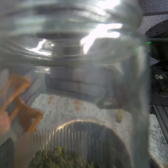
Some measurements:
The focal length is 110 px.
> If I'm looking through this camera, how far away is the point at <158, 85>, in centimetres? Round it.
29
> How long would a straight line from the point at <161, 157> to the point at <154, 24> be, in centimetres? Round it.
50
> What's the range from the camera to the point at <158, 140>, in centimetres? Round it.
58
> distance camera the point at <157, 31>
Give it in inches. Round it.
11
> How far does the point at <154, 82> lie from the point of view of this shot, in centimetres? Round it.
29
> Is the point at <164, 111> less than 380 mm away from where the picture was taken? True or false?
False
